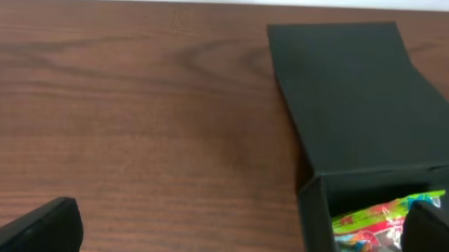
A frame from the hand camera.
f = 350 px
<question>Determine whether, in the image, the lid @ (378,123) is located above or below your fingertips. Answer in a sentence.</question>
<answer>In the image, the lid @ (378,123) is above the fingertips.</answer>
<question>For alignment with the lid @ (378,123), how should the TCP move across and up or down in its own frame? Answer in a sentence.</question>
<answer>Go 15.4 centimeters to the right and 13.0 centimeters down.</answer>
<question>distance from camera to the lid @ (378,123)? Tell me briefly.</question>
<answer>39.0 centimeters.</answer>
